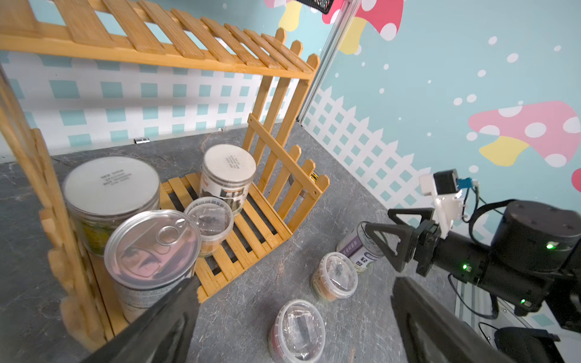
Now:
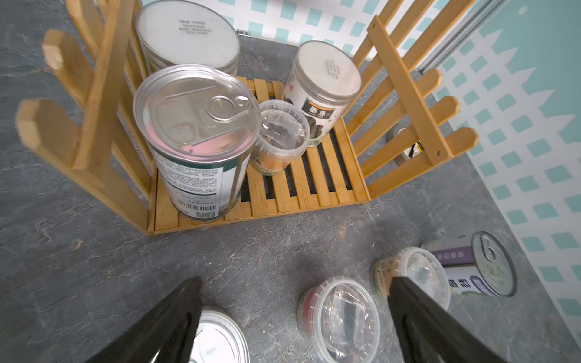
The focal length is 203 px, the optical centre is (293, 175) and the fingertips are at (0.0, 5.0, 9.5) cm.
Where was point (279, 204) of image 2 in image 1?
[226, 274]
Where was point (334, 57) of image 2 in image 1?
[231, 152]
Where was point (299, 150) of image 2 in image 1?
[229, 228]
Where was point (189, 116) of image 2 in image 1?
[147, 252]
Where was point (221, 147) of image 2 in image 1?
[179, 262]
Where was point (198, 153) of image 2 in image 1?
[166, 276]
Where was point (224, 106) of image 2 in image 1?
[170, 233]
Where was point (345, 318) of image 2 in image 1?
[300, 328]
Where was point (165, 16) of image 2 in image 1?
[87, 179]
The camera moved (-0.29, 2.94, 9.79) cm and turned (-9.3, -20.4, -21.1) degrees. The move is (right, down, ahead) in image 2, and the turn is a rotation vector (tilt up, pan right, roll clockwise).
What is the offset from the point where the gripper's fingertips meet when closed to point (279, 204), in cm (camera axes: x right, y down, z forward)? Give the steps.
Same point in image 1: (226, 274)
Lens distortion: small, but non-square pixels can throw off triangulation
Estimated depth: about 25.5 cm
Right of the camera: about -1.7 cm
Down from the camera: about 3.4 cm
From the fingertips = (right, down, depth) - fingertips = (-1.7, 3.4, 25.5) - (0.0, 5.0, 9.5) = (-1.7, -1.6, 16.0) cm
Between the fingers? no
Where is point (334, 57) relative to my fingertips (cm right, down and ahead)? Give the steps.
Same point in image 1: (231, 152)
Lens distortion: small, but non-square pixels can throw off triangulation
Estimated depth: about 25.0 cm
Right of the camera: about 5.1 cm
Down from the camera: about -13.7 cm
From the fingertips = (right, down, depth) - fingertips = (5.1, -13.7, 25.0) - (0.0, 5.0, 9.5) = (5.1, -18.7, 15.5) cm
Between the fingers? no
